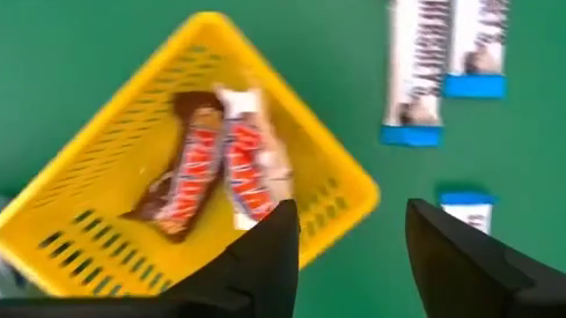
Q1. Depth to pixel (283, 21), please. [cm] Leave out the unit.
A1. 20.8

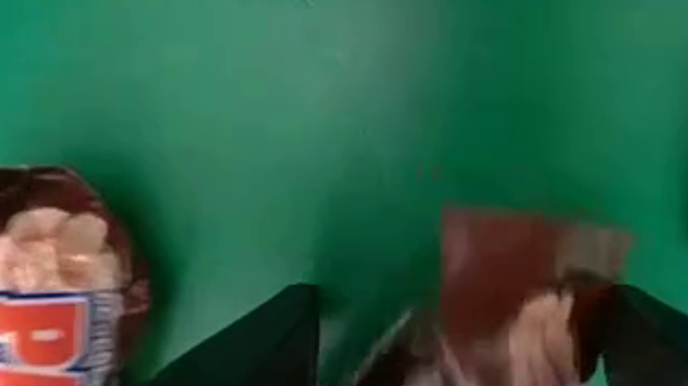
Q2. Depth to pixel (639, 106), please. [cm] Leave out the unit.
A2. 10.2

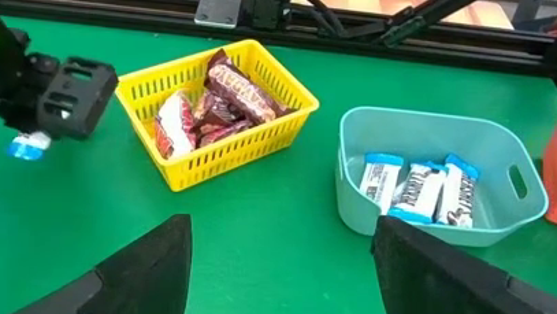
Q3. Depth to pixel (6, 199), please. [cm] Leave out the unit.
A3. 34.2

